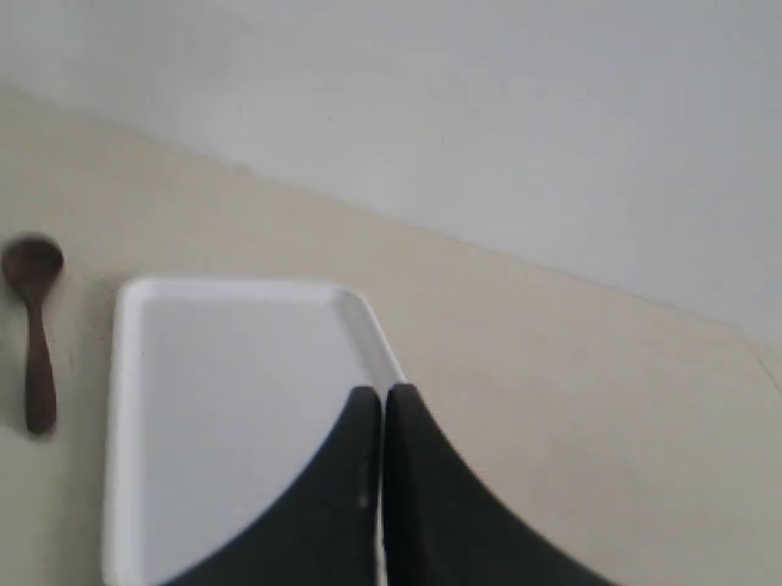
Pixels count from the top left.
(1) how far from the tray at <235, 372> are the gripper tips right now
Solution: 12.8 in
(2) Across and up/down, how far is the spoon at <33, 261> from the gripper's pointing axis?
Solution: left 10.1 in, down 3.2 in
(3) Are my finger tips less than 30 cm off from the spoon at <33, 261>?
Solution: no
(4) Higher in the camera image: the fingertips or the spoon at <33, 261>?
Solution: the spoon at <33, 261>
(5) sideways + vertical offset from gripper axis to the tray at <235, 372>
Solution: left 4.1 in, down 5.7 in
